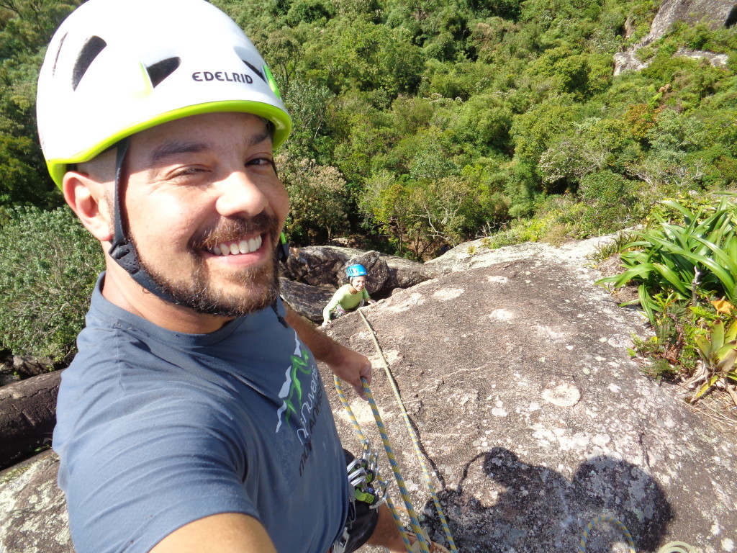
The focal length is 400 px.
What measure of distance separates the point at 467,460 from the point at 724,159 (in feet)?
94.5

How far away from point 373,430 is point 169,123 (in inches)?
103

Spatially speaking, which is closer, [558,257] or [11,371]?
[558,257]

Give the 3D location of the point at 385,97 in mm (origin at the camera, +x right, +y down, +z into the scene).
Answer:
(1533, -16207, 36312)

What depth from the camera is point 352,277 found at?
5.69 metres

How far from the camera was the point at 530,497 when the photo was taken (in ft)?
7.88

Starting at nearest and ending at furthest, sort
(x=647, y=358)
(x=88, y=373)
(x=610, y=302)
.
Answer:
(x=88, y=373) < (x=647, y=358) < (x=610, y=302)

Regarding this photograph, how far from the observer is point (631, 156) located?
2383 centimetres

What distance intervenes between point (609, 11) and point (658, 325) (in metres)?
52.4

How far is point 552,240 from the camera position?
241 inches

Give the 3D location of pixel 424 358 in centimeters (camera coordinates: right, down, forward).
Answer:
(52, 75, 370)

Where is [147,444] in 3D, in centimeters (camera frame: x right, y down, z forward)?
(-42, 32, 77)

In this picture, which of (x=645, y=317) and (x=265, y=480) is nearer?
(x=265, y=480)

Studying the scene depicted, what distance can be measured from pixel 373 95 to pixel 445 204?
20.7m

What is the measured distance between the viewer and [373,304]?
5160mm

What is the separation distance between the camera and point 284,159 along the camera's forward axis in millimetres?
20172

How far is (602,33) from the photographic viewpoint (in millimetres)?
40125

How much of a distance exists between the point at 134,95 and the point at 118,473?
818 millimetres

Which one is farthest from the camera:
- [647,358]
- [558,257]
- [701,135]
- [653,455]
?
[701,135]

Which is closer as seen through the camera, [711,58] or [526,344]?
[526,344]

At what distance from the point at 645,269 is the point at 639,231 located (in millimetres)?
1107

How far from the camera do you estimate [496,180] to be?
26.8 metres

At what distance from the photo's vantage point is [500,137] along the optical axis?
103 ft
